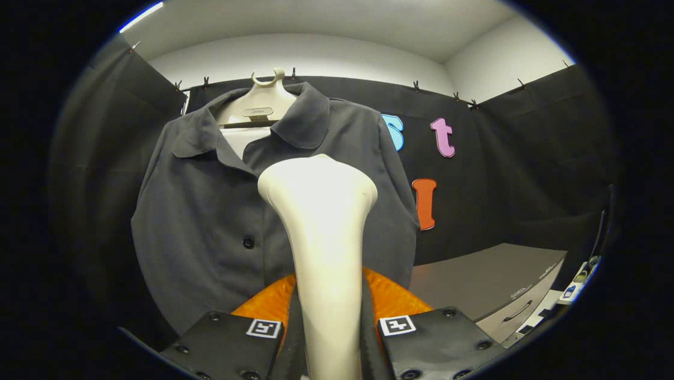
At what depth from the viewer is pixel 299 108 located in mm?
252

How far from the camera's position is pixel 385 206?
0.266 m

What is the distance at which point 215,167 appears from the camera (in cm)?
23.4

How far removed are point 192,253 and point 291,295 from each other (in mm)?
207

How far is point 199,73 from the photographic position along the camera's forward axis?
1160 millimetres

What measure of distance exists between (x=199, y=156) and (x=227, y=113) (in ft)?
0.360

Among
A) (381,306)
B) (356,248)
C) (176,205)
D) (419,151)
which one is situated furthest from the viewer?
(419,151)

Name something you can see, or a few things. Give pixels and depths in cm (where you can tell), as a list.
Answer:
- dark grey button-front shirt (207, 217): 22.1 cm
- cream plastic hanger (258, 106)
- grey cabinet (496, 289)

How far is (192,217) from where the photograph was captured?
217 mm

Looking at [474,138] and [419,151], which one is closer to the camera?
[419,151]

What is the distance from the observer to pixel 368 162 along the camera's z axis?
11.11 inches

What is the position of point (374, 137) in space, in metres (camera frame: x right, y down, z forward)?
(0.060, -0.094, 0.296)

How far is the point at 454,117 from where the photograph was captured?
3.782 feet

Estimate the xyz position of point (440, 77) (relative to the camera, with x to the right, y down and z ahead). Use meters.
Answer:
(1.328, -1.626, 1.856)

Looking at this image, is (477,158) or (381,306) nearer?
(381,306)

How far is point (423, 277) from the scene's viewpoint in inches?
16.20

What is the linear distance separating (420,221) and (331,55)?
188.9 centimetres

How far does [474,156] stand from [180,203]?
1.525 m
